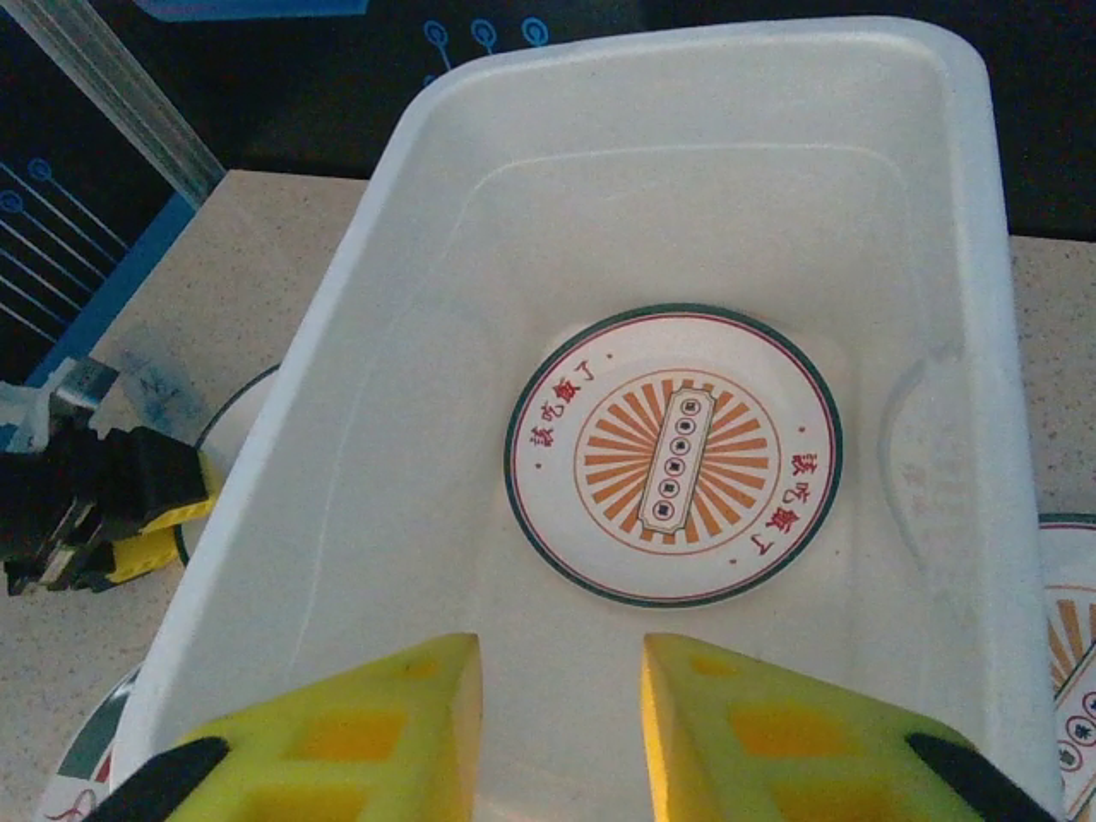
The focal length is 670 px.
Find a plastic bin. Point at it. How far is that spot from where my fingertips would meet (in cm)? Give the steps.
Where the fingertips would meet: at (560, 666), depth ~ 9.3 cm
Plastic bin: at (793, 175), depth ~ 30.4 cm
Forward = object depth - fingertip depth = 30.4 - 9.3 = 21.1 cm
Right of the fingertips ~ 11.0 cm
Down from the fingertips ~ -14.5 cm
Total distance = sqrt(forward**2 + right**2 + down**2) = sqrt(21.1**2 + 11.0**2 + (-14.5)**2) = 27.9 cm
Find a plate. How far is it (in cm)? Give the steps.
Pixel: (672, 470)
Edge pixels: (506, 455), (839, 455)
Size in pixels = 839 - 506 = 333 px
Actual size ~ 17.7 cm
Depth = focal length * actual size / size in pixels = 670 * 17.7 / 333 = 35.6 cm
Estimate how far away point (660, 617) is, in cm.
33.3
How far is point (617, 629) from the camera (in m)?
0.337
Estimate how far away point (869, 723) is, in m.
0.065
